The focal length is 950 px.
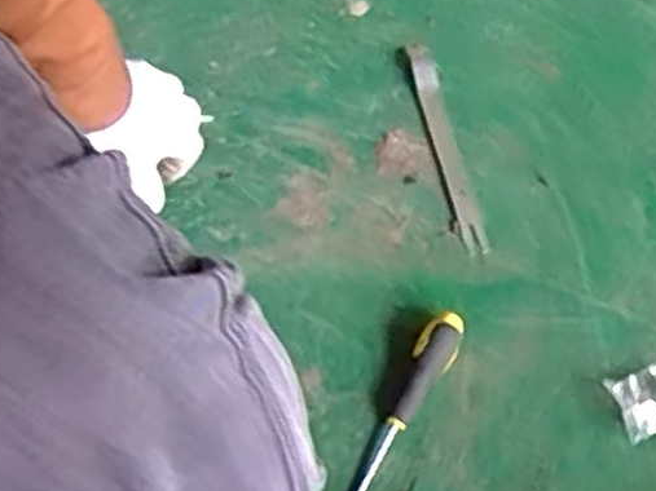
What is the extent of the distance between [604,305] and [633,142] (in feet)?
0.61

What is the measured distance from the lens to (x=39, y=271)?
0.27 meters

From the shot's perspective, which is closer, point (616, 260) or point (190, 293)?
point (190, 293)

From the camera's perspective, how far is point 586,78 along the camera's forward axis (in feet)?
3.23

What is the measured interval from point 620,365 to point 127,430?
656 mm

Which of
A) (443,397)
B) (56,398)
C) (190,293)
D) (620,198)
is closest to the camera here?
(56,398)

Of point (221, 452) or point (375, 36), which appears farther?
point (375, 36)

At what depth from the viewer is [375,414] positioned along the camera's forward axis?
821 mm

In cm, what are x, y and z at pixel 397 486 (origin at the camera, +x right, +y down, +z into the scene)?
(5.9, 20.2, 79.4)

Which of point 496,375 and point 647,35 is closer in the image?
point 496,375

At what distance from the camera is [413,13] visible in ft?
3.28

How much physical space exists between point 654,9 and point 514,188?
11.57 inches

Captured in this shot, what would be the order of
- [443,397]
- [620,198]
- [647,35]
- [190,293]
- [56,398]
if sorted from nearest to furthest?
[56,398]
[190,293]
[443,397]
[620,198]
[647,35]

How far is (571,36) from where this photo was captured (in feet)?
3.31

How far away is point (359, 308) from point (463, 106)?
0.24 m

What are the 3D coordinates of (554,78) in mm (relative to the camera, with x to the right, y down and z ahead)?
(233, -172, 983)

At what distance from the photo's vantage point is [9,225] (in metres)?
0.28

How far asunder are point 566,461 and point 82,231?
24.58 inches

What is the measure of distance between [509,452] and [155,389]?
1.910 feet

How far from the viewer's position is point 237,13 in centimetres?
98.8

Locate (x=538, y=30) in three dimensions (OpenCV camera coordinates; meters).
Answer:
(0.222, -0.227, 1.007)

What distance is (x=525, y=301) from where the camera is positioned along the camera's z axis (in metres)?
0.87

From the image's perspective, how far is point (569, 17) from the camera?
101.9 centimetres
